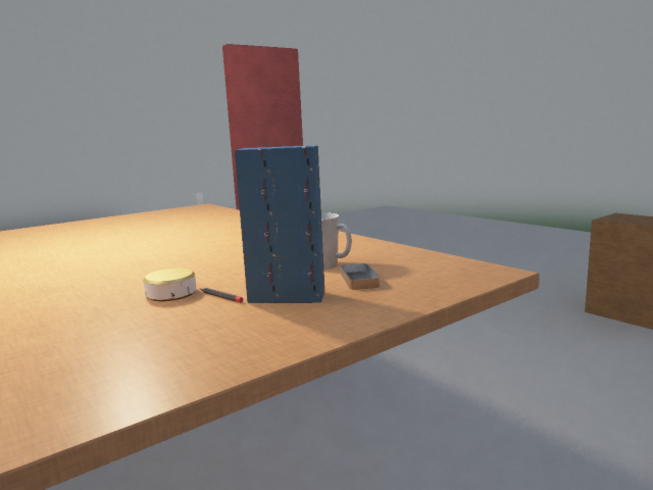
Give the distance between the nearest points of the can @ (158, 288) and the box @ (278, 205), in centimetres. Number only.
10.4
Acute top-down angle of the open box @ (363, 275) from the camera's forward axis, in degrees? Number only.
8
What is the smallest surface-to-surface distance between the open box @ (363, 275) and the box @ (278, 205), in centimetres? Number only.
4.4
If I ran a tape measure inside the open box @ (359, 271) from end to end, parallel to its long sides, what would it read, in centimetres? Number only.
9.3
